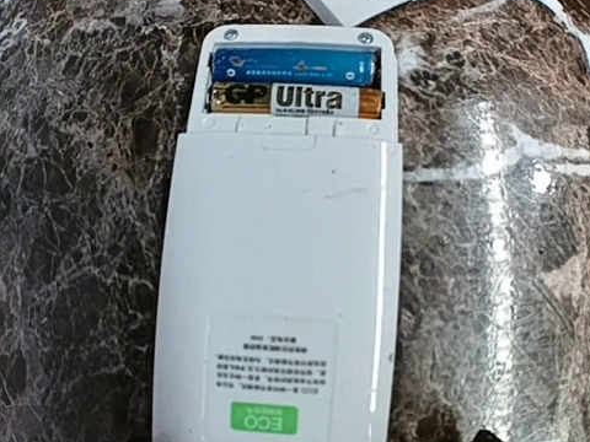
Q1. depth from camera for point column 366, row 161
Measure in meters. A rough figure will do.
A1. 0.09

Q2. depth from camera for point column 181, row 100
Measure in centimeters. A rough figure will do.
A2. 12

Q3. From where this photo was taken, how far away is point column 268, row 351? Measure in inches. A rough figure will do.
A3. 3

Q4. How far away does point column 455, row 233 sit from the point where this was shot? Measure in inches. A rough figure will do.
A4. 4

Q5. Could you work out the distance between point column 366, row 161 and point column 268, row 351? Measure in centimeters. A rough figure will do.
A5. 5

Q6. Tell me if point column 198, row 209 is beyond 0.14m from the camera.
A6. No.

